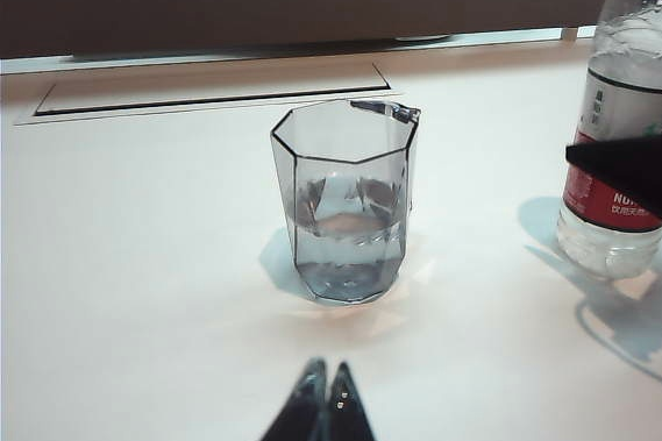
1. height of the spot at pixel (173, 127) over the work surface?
0 inches
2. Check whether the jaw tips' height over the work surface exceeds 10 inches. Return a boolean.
false
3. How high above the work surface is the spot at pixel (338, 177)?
4 inches
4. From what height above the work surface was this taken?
9 inches
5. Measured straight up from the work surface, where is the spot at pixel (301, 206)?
3 inches
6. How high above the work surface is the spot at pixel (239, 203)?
0 inches
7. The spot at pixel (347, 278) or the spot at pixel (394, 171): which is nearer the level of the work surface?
the spot at pixel (347, 278)
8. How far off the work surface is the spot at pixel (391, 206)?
3 inches
